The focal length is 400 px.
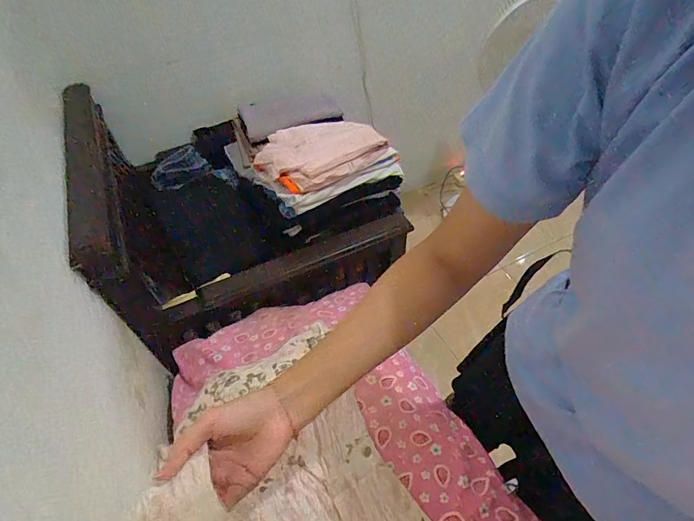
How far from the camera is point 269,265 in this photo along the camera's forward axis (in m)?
0.960

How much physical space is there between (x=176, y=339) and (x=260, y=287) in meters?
0.227

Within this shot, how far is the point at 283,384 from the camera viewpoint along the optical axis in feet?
1.177

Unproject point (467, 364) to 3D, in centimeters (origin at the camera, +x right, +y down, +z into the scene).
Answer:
(23.7, 20.5, 77.8)

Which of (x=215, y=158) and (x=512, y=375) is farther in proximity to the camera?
(x=215, y=158)

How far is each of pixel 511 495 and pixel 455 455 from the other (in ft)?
0.292

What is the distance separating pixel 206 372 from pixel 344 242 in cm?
45.3

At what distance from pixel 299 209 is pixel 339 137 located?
0.683ft

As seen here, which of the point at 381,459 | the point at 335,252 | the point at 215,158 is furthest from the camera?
the point at 215,158

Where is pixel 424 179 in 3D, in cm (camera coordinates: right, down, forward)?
(36.5, -37.9, 186.0)

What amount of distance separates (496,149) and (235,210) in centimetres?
66.4

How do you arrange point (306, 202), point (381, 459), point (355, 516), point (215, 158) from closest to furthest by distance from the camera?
1. point (355, 516)
2. point (381, 459)
3. point (306, 202)
4. point (215, 158)

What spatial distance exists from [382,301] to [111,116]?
3.465 ft

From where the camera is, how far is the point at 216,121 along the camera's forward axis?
129.0 centimetres

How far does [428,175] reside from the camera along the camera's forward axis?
1.873 meters

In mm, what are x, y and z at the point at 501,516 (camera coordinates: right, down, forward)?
(211, 348, 538)

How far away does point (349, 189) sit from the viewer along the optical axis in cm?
94.9

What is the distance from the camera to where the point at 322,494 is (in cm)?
53.6

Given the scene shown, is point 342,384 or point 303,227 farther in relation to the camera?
point 303,227

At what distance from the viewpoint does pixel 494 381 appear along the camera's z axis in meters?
0.731

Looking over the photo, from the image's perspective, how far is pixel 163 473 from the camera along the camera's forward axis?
308 mm

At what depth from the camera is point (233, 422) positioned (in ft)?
1.103

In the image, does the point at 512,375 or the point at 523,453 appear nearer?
the point at 512,375
